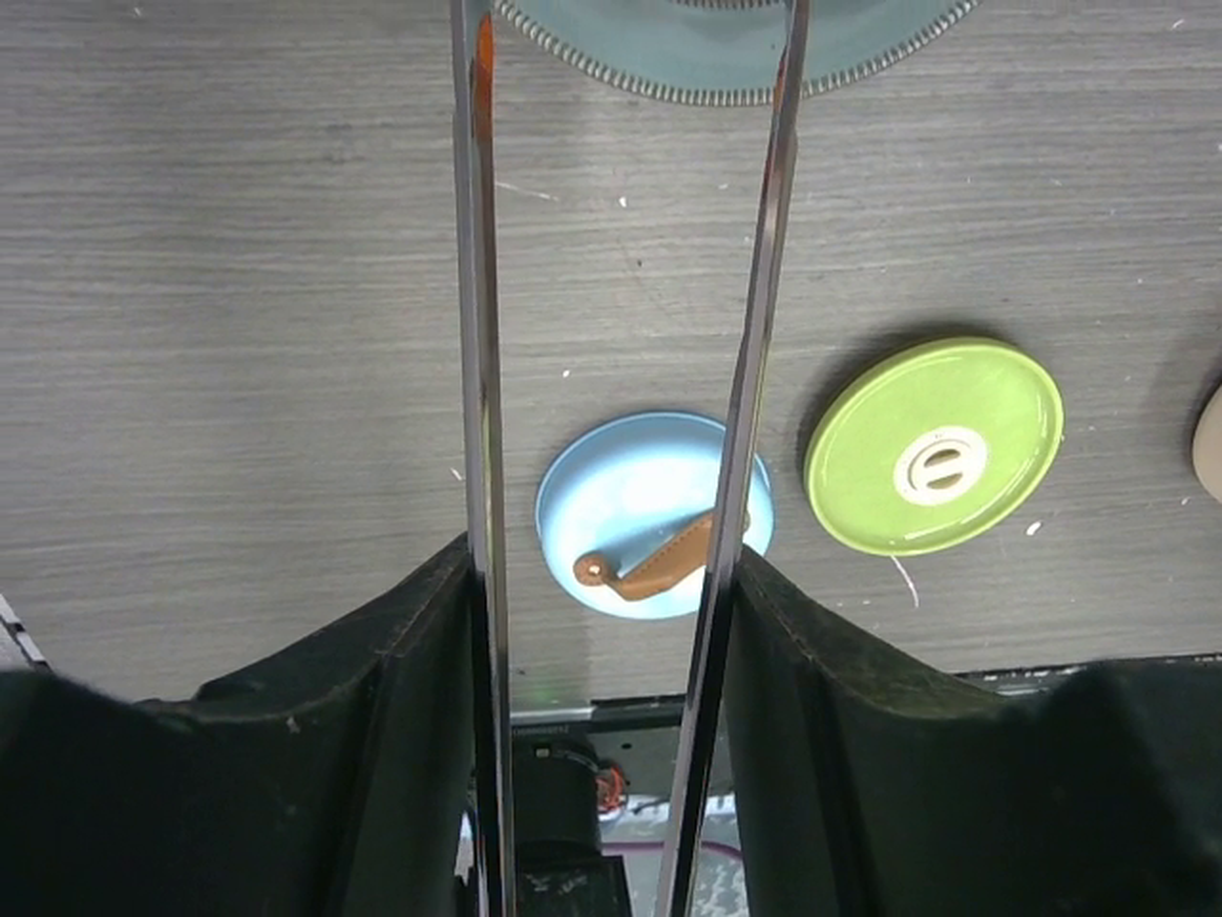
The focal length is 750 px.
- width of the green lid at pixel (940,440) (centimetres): 11
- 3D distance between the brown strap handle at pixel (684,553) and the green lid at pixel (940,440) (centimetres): 13
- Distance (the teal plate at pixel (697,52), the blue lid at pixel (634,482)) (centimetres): 16
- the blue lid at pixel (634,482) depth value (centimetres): 32
